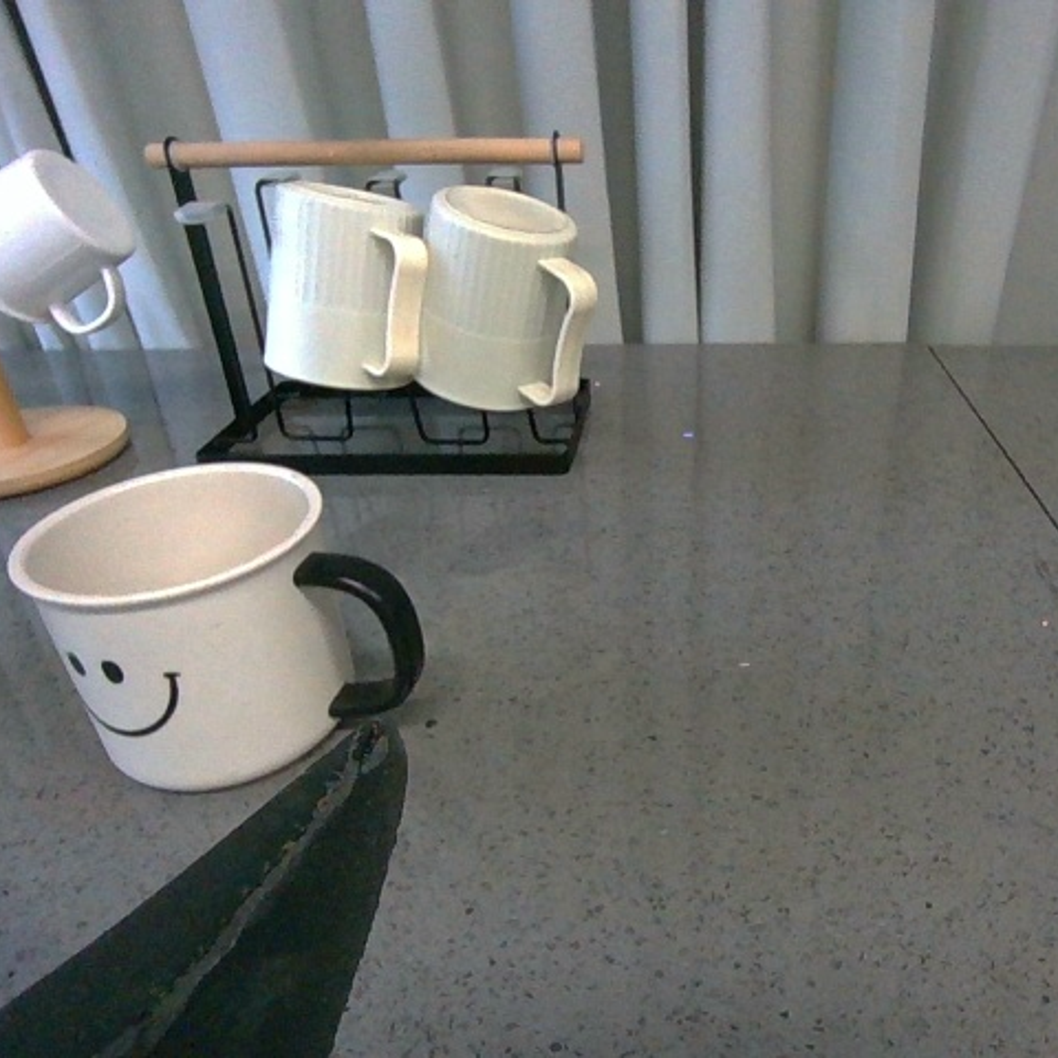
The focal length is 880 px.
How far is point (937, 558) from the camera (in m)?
0.431
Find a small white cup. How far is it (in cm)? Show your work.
Position in the image: (349, 252)
Edges: (339, 386), (352, 191)
Apparent size = √((352 − 339)² + (386 − 191)²) = 195 px
Real size ≈ 10.0 cm
Depth = focal length × real size / apparent size = 880 × 10.0 / 195 = 45.1 cm
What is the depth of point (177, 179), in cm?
49.7
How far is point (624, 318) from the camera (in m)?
0.748
